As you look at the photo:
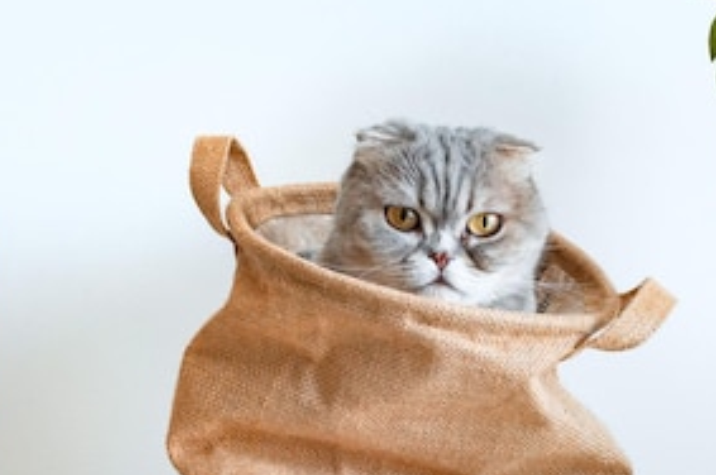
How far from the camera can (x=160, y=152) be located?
5.51 ft

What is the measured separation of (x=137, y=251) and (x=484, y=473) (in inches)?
20.4

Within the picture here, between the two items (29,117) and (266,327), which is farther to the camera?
(29,117)

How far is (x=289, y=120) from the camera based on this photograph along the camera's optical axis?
5.54 feet

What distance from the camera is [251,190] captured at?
1423 millimetres

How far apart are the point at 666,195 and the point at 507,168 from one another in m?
0.32

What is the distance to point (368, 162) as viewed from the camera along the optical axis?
1.42 m

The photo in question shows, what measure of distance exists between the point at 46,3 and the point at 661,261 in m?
0.65

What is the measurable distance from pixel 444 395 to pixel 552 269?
0.81 feet

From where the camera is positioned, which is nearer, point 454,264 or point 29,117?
point 454,264

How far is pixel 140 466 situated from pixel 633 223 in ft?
1.75

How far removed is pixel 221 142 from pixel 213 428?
0.23 metres

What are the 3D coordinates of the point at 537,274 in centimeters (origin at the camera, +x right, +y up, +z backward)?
(15, -3, -147)

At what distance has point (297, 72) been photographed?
5.54 ft

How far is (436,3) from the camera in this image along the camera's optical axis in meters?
1.69

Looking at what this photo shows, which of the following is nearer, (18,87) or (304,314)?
(304,314)

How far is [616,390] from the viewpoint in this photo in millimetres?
1694

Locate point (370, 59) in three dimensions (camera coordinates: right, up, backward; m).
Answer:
(0.01, 0.17, -1.69)

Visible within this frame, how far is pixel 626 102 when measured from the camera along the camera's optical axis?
66.9 inches

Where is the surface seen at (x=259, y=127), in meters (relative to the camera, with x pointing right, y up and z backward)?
(-0.10, 0.11, -1.68)

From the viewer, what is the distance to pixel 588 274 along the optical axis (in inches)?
56.3
